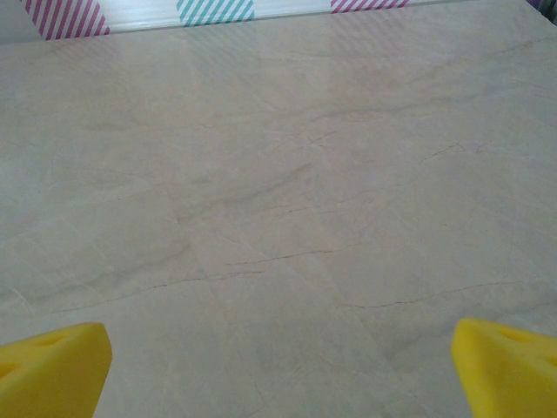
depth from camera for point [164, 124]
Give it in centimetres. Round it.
about 28cm

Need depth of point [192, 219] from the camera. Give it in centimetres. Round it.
about 21cm

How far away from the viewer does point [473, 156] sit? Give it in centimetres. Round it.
about 22cm

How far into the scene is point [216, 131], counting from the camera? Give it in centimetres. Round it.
about 26cm

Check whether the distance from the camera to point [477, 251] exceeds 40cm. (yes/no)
no

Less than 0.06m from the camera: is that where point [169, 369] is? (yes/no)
no

